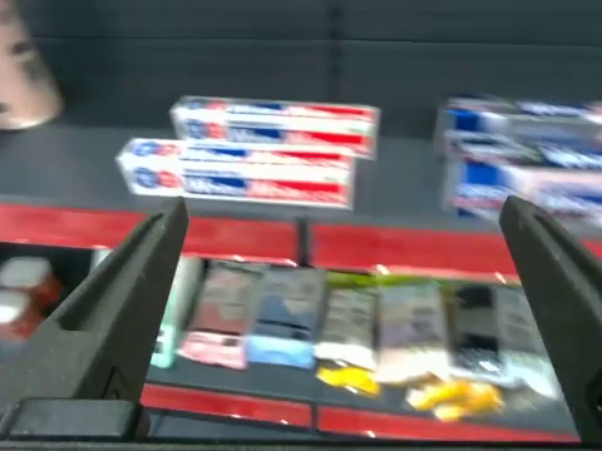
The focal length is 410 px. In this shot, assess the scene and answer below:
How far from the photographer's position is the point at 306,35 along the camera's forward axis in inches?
21.76

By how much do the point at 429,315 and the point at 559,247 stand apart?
1.992ft

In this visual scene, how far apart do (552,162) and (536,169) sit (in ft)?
0.05

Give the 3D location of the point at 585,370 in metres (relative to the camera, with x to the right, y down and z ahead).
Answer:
(0.059, 0.030, 0.084)

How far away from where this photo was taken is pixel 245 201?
15.49 inches

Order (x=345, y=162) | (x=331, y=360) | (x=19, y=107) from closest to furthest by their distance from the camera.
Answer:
(x=345, y=162) < (x=19, y=107) < (x=331, y=360)

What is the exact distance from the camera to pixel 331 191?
0.37 meters

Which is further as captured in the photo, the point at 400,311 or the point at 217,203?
the point at 400,311

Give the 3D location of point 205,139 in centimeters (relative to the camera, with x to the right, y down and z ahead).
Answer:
(-10.7, -9.6, 46.4)

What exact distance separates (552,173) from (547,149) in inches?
0.99

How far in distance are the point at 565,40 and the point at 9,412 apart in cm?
63.2

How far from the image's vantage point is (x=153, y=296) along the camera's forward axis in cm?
10.2

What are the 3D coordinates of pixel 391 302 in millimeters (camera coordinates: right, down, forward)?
(158, 135, 723)

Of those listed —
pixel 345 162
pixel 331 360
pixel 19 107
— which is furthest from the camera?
pixel 331 360

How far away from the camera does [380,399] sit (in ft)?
2.18

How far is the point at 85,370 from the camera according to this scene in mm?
72

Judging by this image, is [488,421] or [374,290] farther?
[374,290]

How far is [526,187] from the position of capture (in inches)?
13.13

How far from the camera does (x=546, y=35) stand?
0.51m

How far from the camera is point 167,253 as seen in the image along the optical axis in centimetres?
11.3

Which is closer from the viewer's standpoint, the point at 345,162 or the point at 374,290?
the point at 345,162

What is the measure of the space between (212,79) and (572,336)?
1.937ft

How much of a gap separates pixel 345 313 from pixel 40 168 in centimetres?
50.5
